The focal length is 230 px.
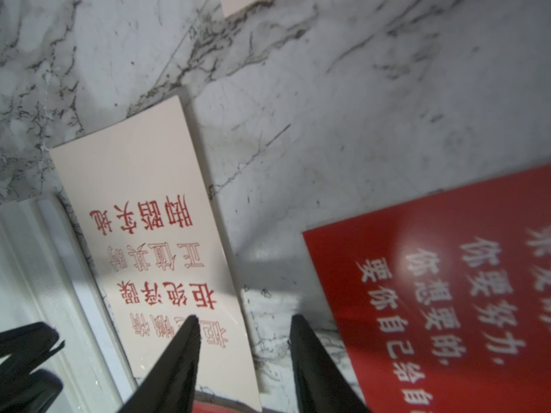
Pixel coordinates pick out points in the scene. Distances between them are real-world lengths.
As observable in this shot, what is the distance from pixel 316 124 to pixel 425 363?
9.0cm

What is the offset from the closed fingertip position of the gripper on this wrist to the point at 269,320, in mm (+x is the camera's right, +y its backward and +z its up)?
(9, -12, -1)

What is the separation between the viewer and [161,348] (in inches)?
5.41

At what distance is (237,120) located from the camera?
85 millimetres

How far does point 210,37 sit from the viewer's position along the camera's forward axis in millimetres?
79

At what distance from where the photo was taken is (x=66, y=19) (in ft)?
0.300

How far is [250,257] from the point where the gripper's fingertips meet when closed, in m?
0.028

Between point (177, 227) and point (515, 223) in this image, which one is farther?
point (177, 227)

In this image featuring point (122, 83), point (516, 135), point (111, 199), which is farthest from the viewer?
point (111, 199)

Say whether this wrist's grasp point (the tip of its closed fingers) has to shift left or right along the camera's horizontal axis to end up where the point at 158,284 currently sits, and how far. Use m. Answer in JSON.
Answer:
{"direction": "left", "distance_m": 0.054}

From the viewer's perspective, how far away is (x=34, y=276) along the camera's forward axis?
0.468 ft

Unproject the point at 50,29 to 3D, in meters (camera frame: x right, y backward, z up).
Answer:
(-0.108, -0.095, 0.080)

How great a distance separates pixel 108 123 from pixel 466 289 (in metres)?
0.155

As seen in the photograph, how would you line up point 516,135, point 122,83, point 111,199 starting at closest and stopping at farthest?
point 516,135 < point 122,83 < point 111,199

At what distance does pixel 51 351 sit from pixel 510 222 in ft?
0.654

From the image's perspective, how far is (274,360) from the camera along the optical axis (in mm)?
114

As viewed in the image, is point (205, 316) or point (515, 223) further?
point (205, 316)

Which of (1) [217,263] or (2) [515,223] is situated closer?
(2) [515,223]

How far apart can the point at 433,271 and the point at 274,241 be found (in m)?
0.054

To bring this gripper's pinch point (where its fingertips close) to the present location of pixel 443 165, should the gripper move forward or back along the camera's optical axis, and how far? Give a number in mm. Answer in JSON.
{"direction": "back", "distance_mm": 22}

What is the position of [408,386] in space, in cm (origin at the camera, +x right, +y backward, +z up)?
(5.0, -9.8, -6.5)

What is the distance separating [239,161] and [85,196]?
0.326 ft

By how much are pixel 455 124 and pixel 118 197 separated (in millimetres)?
140

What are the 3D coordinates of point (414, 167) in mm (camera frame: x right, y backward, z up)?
(41, -76, 11)

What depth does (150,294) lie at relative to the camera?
0.127 meters

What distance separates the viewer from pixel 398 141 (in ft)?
0.246

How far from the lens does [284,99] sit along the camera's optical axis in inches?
3.11
